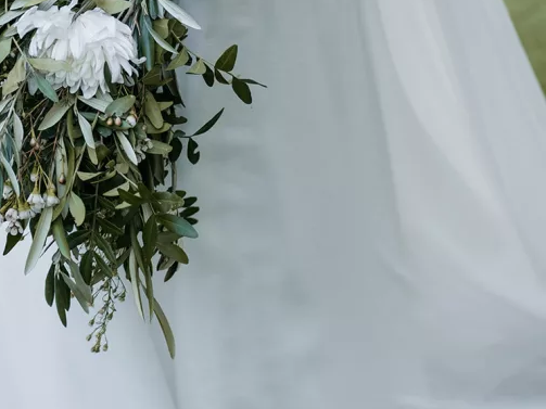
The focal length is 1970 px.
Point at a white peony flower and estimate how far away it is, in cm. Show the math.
Position in the image: (80, 47)
Edge pixels: (20, 21), (135, 68)
Size in pixels = √((135 − 20)² + (68 − 21)²) = 124 px
True size ≈ 9.3 cm
Distance = focal length × true size ÷ size in pixels = 1970 × 9.3 ÷ 124 = 147.8 cm
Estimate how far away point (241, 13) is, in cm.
167.2
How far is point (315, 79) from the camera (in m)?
1.732
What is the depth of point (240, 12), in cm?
167.2
